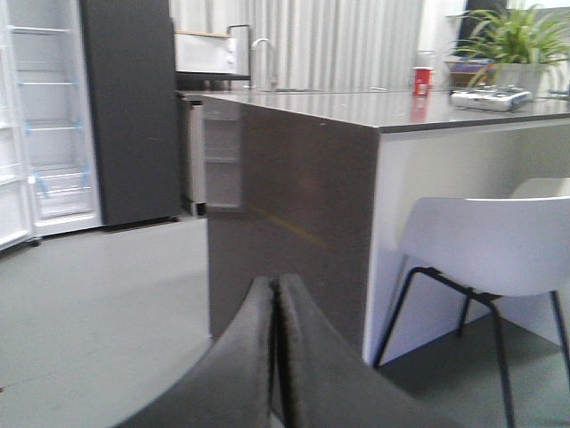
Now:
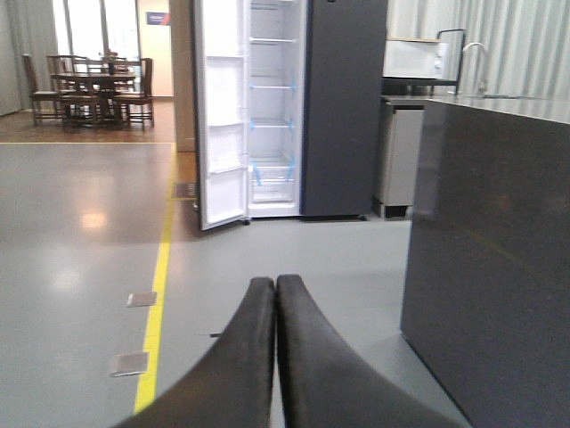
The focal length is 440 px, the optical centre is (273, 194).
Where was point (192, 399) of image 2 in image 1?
on the gripper
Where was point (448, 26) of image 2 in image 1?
[236, 21]
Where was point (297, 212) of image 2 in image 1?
[99, 223]
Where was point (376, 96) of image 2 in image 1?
[170, 92]
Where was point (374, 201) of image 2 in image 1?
[184, 200]
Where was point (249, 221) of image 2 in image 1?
[39, 241]
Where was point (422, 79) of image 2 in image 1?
[217, 74]
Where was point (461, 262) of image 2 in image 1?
[253, 258]
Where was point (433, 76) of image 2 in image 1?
[227, 70]
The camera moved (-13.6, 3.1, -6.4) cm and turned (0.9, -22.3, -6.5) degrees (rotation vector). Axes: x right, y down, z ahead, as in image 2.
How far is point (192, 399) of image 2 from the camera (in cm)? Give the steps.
Match in image 1: it moves with the camera, so can't triangulate
Depth by eye ≈ 6.5 cm
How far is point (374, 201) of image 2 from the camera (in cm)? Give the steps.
Match in image 1: (184, 200)
Lens distortion: small
With the camera's turn undone = (184, 200) rotated by (-0.9, 22.3, 6.5) degrees = (357, 207)
Disparity in x = 357 - 374 = -17 px
Pixels from centre = 357 - 273 = 84 px
Depth = (focal length × move right - pixels from centre × move ahead) / disparity = (440 × (-13.6) - 84 × (-6.4)) / (-17) = (-5984 - (-537.6)) / (-17) = -5446.4 / (-17) = 320.4 cm
